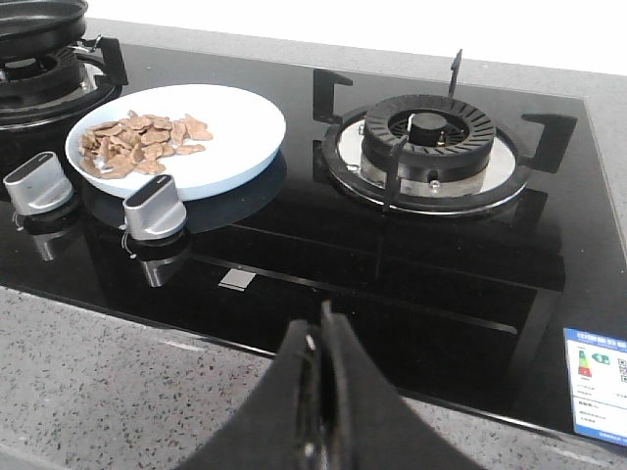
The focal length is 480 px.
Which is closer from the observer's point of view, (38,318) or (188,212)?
(38,318)

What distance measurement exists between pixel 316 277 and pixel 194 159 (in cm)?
17.5

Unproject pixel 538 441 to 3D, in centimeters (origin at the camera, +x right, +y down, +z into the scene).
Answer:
(11.1, 10.6, 23.7)

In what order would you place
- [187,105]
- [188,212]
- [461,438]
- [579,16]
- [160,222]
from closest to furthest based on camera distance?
[461,438], [160,222], [188,212], [187,105], [579,16]

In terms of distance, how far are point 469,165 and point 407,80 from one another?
0.230 m

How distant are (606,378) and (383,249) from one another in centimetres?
14.7

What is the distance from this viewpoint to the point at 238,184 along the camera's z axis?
38.3 centimetres

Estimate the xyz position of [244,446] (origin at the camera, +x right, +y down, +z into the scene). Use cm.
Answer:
(-0.9, 3.0, 6.6)

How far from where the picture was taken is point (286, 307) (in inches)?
11.64

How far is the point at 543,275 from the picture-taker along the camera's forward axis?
317mm

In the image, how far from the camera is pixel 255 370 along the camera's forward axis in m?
0.268

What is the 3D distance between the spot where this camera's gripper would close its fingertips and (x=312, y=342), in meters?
0.020

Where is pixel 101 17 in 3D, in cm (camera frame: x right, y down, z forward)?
(-32.9, -32.5, 76.6)

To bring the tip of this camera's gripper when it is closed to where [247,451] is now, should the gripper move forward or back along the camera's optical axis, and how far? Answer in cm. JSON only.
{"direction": "back", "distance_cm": 5.2}

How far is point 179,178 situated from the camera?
398mm

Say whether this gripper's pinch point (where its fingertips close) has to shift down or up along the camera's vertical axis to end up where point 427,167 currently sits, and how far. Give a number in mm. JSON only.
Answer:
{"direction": "up", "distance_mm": 76}

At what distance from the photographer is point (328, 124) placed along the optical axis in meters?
0.484

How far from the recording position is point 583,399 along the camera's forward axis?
24.8 centimetres

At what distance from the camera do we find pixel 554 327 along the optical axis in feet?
0.930

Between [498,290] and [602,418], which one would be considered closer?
[602,418]

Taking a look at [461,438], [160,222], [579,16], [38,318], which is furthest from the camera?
[579,16]

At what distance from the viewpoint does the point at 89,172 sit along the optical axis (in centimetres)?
38.9

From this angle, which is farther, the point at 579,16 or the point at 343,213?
the point at 579,16

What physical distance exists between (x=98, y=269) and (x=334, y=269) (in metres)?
0.157

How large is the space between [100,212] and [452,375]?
0.276m

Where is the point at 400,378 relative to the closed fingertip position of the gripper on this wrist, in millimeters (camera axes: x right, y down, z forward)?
(45, 50, 141)

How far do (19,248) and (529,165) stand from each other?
0.391 meters
